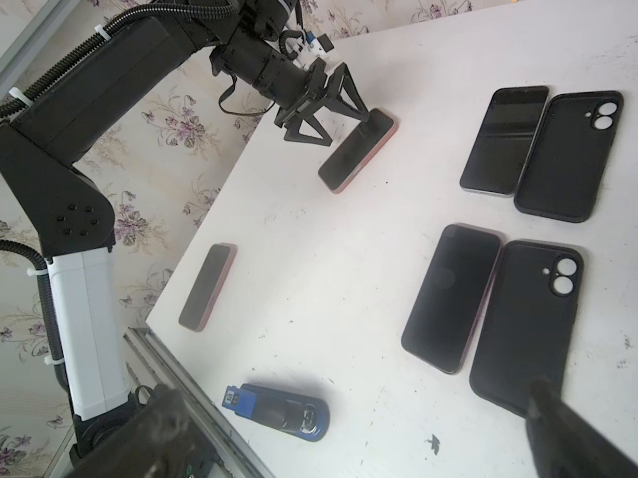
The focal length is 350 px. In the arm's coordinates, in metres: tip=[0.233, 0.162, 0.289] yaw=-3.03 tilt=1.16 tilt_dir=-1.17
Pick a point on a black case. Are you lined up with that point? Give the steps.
Black case: pixel (569, 154)
Spot straight below the gripper: (535, 445)
Offset right in the image ≈ 0.106 m
Offset up in the image ≈ 0.250 m
Image right, in the arm's axes = (cos(yaw), sin(yaw)) = (cos(-3.03), sin(-3.03)) = (-0.994, -0.111)
Image up, in the arm's axes = (-sin(yaw), cos(yaw)) = (0.111, -0.994)
Move = offset right · image right + offset up · image up = 0.106 · (-0.994, -0.111) + 0.250 · (0.111, -0.994) = (-0.078, -0.260) m
Goal = tip + move = (0.233, 0.162) + (-0.078, -0.260) = (0.155, -0.098) m
Length of the move = √((-0.078)² + (-0.260)²) = 0.271 m
Lined up (within 0.02 m)? 0.271 ≥ 0.02, so no
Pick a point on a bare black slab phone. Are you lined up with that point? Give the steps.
Bare black slab phone: pixel (462, 264)
Spot straight below the gripper: (535, 445)
Offset right in the image ≈ -0.029 m
Offset up in the image ≈ 0.160 m
Image right, in the arm's axes = (cos(yaw), sin(yaw)) = (cos(-3.03), sin(-3.03)) = (-0.994, -0.111)
Image up, in the arm's axes = (-sin(yaw), cos(yaw)) = (0.111, -0.994)
Move = offset right · image right + offset up · image up = -0.029 · (-0.994, -0.111) + 0.160 · (0.111, -0.994) = (0.047, -0.156) m
Goal = tip + move = (0.233, 0.162) + (0.047, -0.156) = (0.280, 0.006) m
Length of the move = √(0.047² + (-0.156)²) = 0.163 m
Lined up (within 0.02 m)? 0.163 ≥ 0.02, so no
